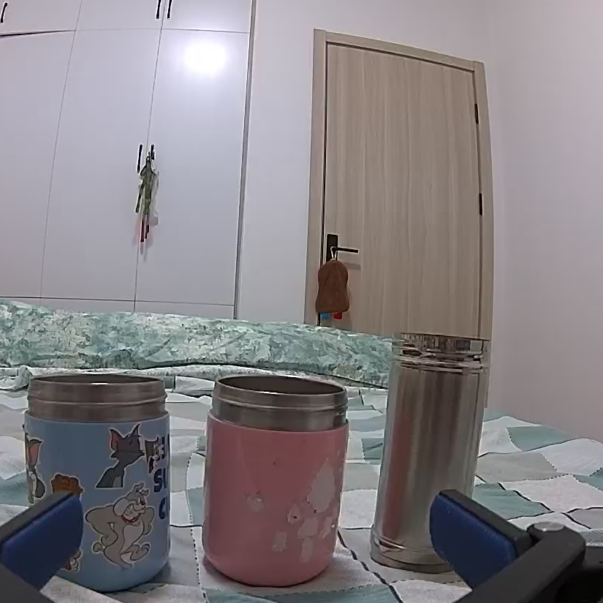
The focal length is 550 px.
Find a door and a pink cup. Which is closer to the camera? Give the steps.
Door: pixel (398, 194), depth ≈ 240.4 cm
Pink cup: pixel (275, 478), depth ≈ 28.0 cm
Depths: 28.0 < 240.4
Closer to the camera: pink cup
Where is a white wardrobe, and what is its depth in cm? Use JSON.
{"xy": [85, 128], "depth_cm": 223.4}
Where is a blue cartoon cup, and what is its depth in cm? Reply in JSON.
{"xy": [96, 480], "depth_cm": 25.9}
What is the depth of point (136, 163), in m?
2.27
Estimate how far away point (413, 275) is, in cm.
243.0
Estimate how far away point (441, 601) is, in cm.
25.6
